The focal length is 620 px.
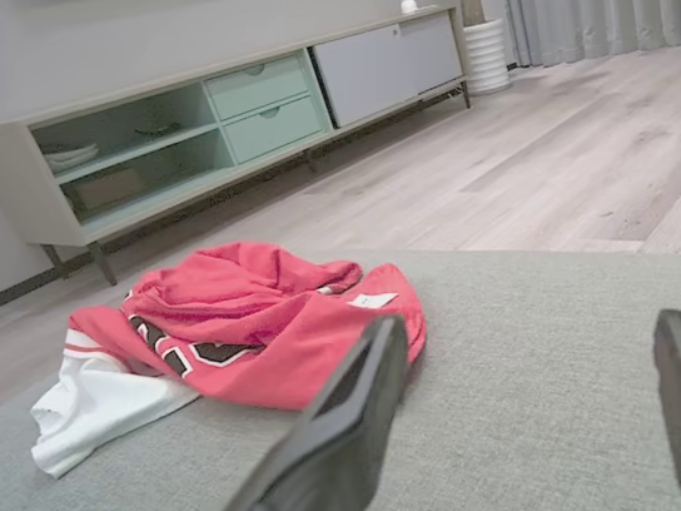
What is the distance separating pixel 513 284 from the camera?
0.416m

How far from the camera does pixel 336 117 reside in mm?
2541

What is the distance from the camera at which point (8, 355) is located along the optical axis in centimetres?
178.6

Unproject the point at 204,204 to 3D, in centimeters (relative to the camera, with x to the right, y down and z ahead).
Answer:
(-50.9, -19.5, 268.5)

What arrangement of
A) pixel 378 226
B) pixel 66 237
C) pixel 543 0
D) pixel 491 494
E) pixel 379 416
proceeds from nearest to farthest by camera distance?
pixel 379 416
pixel 491 494
pixel 378 226
pixel 66 237
pixel 543 0

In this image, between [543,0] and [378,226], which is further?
[543,0]

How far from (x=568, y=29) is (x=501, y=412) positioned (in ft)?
12.707

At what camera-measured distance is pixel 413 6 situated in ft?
10.310

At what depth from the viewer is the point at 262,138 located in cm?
236.4

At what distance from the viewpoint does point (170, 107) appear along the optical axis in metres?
2.365

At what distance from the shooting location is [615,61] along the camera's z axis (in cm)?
324.2

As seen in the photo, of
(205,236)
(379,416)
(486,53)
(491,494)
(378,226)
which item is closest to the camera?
(379,416)

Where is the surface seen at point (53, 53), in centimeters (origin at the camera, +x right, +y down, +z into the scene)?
(-85.6, -62.1, 223.3)

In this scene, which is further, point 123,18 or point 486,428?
point 123,18

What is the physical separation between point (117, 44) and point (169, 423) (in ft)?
7.232

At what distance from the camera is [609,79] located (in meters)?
2.885

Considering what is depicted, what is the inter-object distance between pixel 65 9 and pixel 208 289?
81.83 inches

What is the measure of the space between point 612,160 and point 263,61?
4.139 feet

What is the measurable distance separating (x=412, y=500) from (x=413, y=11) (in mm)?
3119

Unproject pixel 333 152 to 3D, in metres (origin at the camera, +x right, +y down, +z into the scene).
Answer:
(-0.022, -0.477, 3.013)

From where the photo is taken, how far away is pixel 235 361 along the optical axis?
1.329 feet

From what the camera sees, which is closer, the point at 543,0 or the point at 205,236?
the point at 205,236

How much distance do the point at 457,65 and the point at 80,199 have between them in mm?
1740
